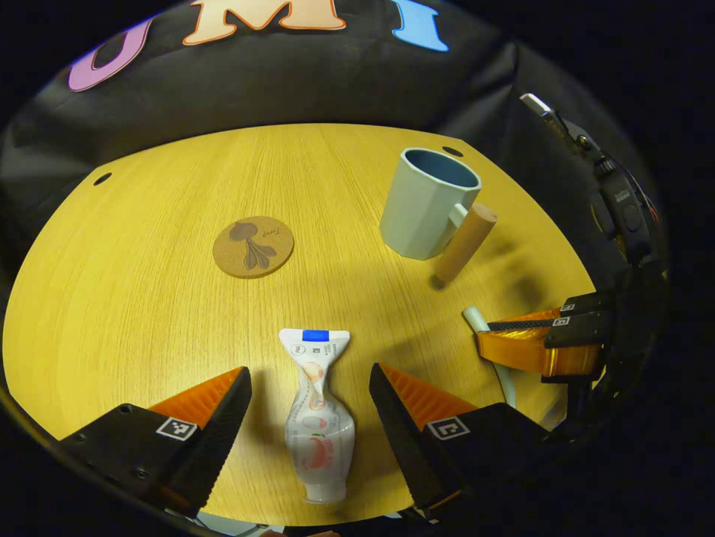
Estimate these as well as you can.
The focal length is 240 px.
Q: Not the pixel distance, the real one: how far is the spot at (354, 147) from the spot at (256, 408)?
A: roughly 46.6 centimeters
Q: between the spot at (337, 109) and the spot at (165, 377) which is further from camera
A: the spot at (337, 109)
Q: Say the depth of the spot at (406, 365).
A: roughly 17.0 centimeters
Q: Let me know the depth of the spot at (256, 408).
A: roughly 13.0 centimeters
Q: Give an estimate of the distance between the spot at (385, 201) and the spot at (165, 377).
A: roughly 31.9 centimeters
